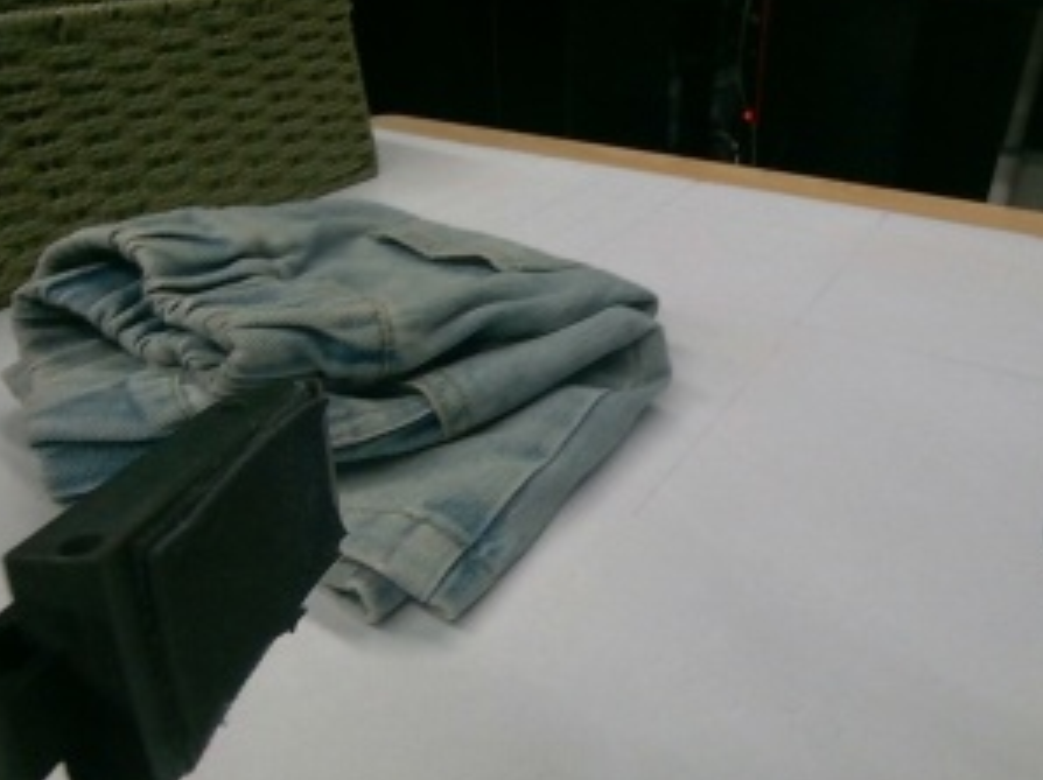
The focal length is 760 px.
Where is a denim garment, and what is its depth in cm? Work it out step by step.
Location: (484, 348)
Edge pixels: (15, 294), (582, 475)
Apparent size = √((582 − 15)² + (475 − 294)²) = 595 px
Real size ≈ 19.4 cm
Distance from the camera = focal length × real size ÷ apparent size = 760 × 19.4 ÷ 595 = 24.8 cm
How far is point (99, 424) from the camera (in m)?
0.203
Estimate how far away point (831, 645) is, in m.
0.187
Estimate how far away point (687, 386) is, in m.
0.285
